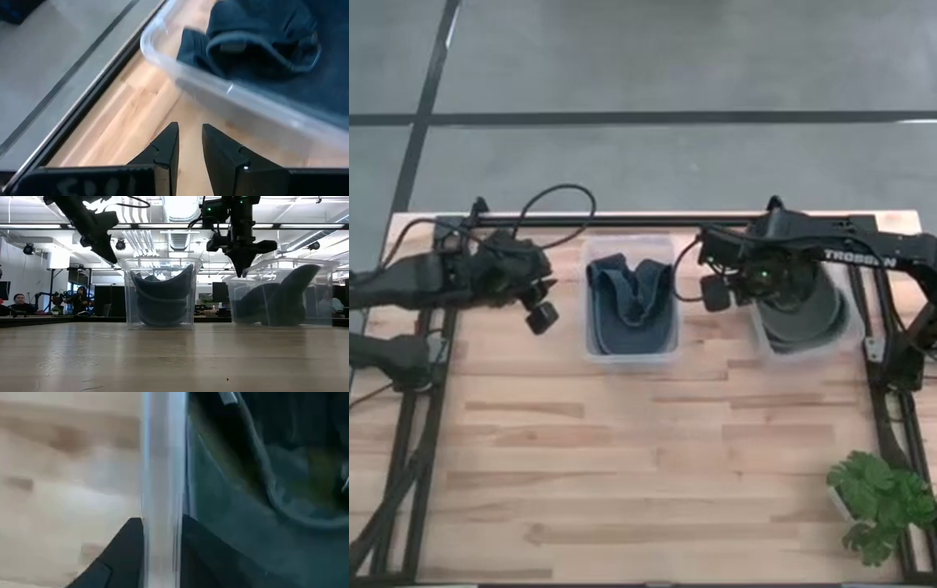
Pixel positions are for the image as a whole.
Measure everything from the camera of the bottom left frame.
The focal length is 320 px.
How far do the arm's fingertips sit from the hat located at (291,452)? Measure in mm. about 168 mm
